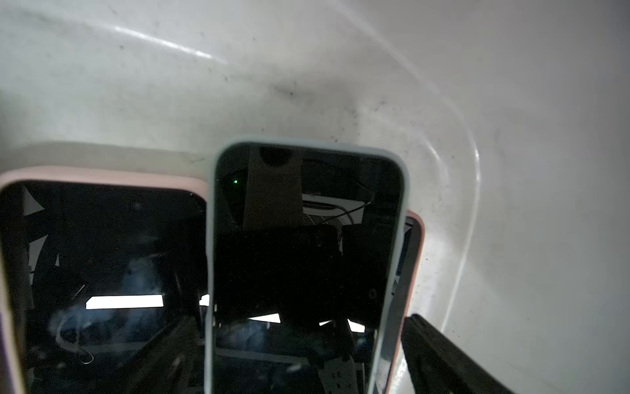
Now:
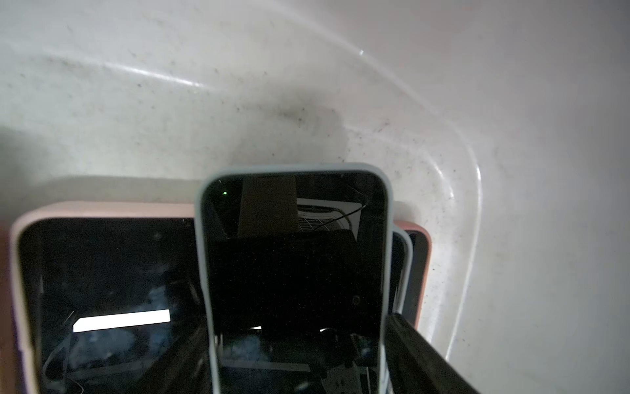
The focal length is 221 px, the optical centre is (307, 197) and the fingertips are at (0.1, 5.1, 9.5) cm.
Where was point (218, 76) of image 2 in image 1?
[205, 41]
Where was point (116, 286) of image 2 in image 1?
[95, 255]
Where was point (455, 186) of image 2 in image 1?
[453, 174]
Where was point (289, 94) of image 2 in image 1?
[282, 66]
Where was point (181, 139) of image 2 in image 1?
[167, 107]
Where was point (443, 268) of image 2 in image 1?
[436, 258]
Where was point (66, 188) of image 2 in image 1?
[46, 152]
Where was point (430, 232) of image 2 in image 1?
[425, 221]
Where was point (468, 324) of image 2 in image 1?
[459, 316]
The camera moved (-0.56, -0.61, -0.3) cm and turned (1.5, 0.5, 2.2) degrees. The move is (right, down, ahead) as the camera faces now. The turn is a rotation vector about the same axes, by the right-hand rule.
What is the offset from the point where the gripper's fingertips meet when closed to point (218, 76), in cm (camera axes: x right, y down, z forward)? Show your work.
Same point in image 1: (205, 41)
Lens distortion: small
Corrected for the turn = (205, 41) rotated by (-1.5, -0.5, -2.2) degrees = (199, 53)
Shift in y = 53 - 76 = -23 px
Pixels from centre = 53 - 197 = -144 px
Depth = (focal length * move down - pixels from centre * move ahead) / shift = (221 * (-0.61) - (-144) * (-0.3)) / (-23) = (-134.81 - 43.2) / (-23) = -178.01 / (-23) = 7.7 cm
Right of the camera ≈ -3.1 cm
Down from the camera ≈ -4.0 cm
From the fingertips = (right, down, depth) - fingertips = (-3.1, -4.0, 7.7) - (0.1, 5.1, 9.5) = (-3.2, -9.1, -1.8) cm
Would closing now pinch that exact spot? no
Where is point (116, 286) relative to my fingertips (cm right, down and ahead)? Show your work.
Same point in image 1: (95, 255)
Lens distortion: small
Corrected for the turn = (95, 255) rotated by (-1.5, -0.5, -2.2) degrees = (92, 270)
Shift in x = 92 - 116 = -24 px
Pixels from centre = 92 - 307 = -215 px
Depth = (focal length * move right - pixels from centre * move ahead) / shift = (221 * (-0.56) - (-215) * (-0.3)) / (-24) = (-123.76 - 64.5) / (-24) = -188.26 / (-24) = 7.8 cm
Right of the camera ≈ -6.8 cm
Down from the camera ≈ 3.0 cm
From the fingertips = (right, down, depth) - fingertips = (-6.8, 3.0, 7.8) - (0.1, 5.1, 9.5) = (-6.9, -2.1, -1.7) cm
Would closing now pinch that exact spot? no
